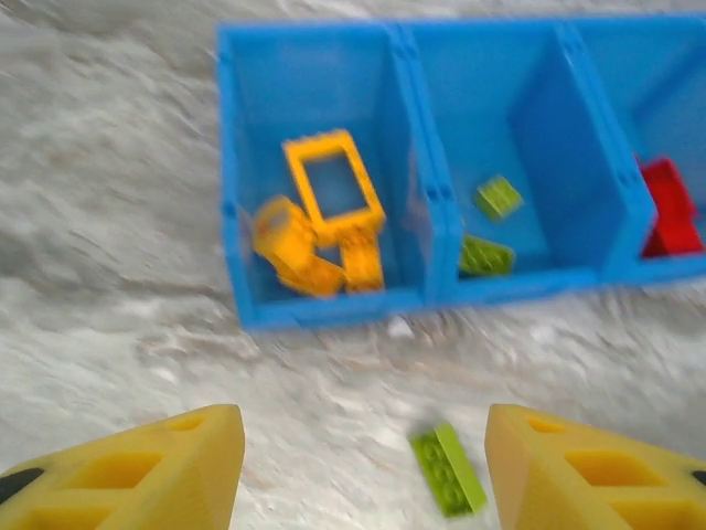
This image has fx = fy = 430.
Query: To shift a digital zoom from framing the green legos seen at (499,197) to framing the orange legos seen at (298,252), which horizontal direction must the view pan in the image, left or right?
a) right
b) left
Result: b) left
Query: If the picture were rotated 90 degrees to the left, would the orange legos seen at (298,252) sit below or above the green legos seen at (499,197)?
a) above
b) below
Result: b) below
